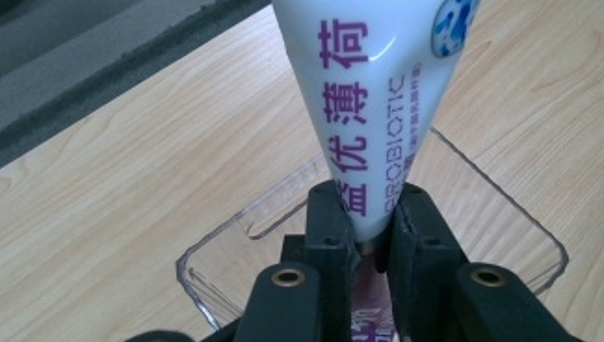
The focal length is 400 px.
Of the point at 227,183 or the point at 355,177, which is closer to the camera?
the point at 355,177

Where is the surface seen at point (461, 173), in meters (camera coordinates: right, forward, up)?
(0.066, 0.163, -0.001)

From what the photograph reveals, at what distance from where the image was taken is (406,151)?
7.5cm

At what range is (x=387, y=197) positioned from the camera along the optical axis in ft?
0.272

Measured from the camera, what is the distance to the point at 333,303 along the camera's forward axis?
3.06 inches

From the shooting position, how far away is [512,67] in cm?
33.2

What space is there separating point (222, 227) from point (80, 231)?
0.608ft

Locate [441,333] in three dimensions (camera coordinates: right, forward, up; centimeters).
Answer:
(2.8, 7.9, -3.3)

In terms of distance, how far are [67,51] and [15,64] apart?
16.0cm

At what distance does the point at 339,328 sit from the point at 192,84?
1.005 feet

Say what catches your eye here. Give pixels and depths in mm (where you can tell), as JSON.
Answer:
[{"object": "white-and-purple toothpaste tube", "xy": [376, 108], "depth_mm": 67}, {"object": "clear plastic box", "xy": [525, 238]}]

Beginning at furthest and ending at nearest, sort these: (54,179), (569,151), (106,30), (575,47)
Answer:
1. (106,30)
2. (575,47)
3. (54,179)
4. (569,151)

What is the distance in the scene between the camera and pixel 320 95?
0.223 feet

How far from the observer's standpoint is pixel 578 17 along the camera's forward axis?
0.359 m

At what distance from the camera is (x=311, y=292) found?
2.64 inches

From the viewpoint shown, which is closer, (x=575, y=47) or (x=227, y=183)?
(x=227, y=183)

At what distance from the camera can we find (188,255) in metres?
0.138

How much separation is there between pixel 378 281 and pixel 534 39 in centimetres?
33.9
